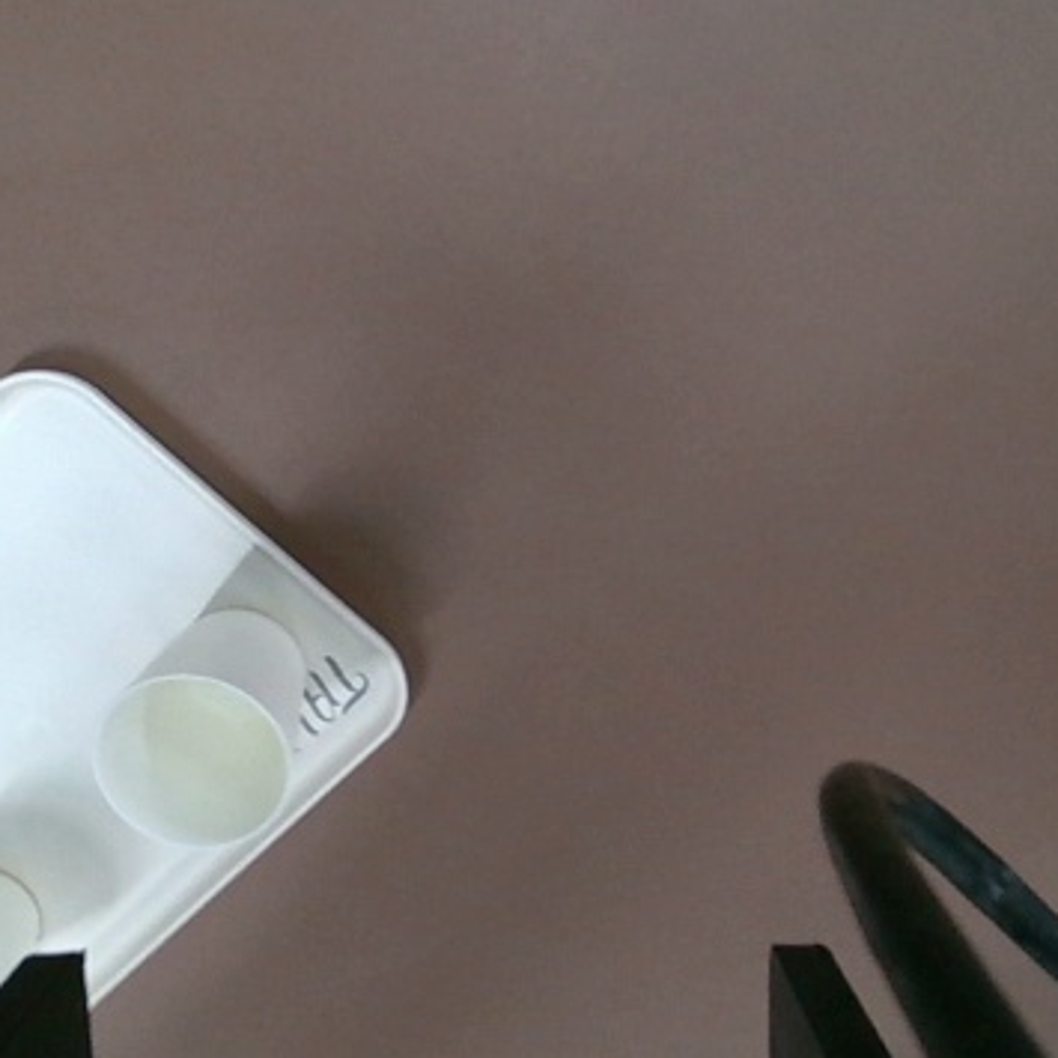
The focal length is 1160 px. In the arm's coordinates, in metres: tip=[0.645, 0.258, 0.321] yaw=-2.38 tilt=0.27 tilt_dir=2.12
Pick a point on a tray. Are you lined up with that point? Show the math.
Tray: at (25, 573)
Going straight down, the gripper lands at: (514, 396)
Error right in the image: about -0.212 m
Error up in the image: about -0.076 m
Image right, in the arm's axes = (cos(yaw), sin(yaw)) = (cos(-2.38), sin(-2.38)) = (-0.724, -0.690)
Image up, in the arm's axes = (-sin(yaw), cos(yaw)) = (0.690, -0.724)
Move = error right * image right + error up * image up = -0.212 * (-0.724, -0.690) + (-0.076) * (0.690, -0.724) = (0.101, 0.201) m
Goal = tip + move = (0.645, 0.258) + (0.101, 0.201) = (0.746, 0.459) m
Distance to move = sqrt(0.101^2 + 0.201^2) = 0.225 m
Lined up (within 0.02 m)? 0.225 >= 0.02, so no
